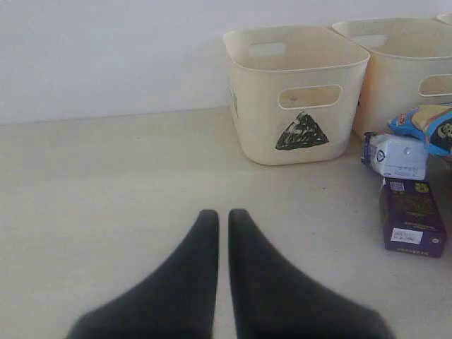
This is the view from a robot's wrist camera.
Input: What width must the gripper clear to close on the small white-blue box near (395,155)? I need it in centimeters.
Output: 4.6 cm
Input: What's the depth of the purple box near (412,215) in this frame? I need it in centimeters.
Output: 34.4 cm
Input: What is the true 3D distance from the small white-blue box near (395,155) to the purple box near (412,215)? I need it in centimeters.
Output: 6.9 cm
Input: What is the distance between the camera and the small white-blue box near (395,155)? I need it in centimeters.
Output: 38.0 cm
